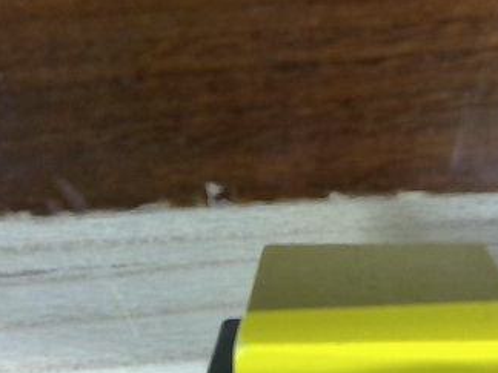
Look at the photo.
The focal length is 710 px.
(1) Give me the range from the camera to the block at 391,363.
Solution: Around 10.8cm.
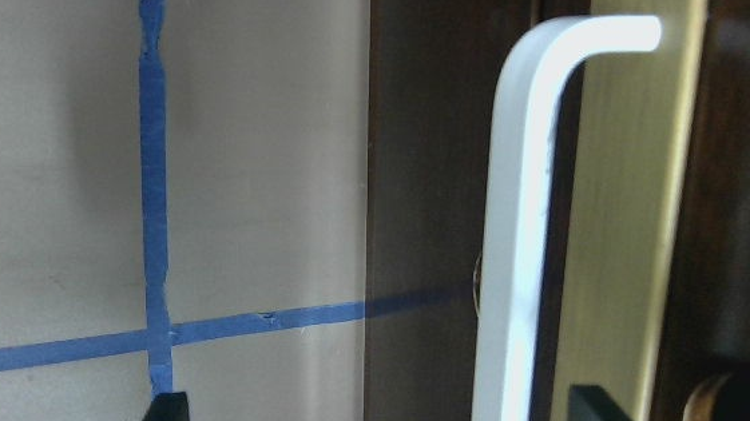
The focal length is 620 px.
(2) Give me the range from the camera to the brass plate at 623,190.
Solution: Around 14.0cm.
